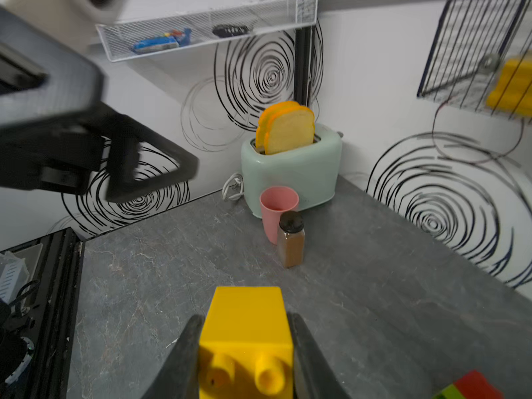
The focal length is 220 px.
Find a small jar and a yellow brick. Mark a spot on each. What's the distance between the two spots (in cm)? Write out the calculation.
Small jar: at (291, 236), depth ≈ 39.7 cm
Yellow brick: at (244, 339), depth ≈ 7.7 cm
Difference in the image plane ≈ 8.6 cm
Depth difference = 39.7 - 7.7 = 32.0 cm
Straight-line distance = √(difference in the image plane² + depth difference²) = √(8.6² + 32.0²) = 33.1 cm
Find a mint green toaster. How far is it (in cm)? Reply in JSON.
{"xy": [304, 168], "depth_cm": 47.9}
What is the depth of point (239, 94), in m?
0.631
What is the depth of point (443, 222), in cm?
45.8
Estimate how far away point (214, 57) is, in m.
0.560
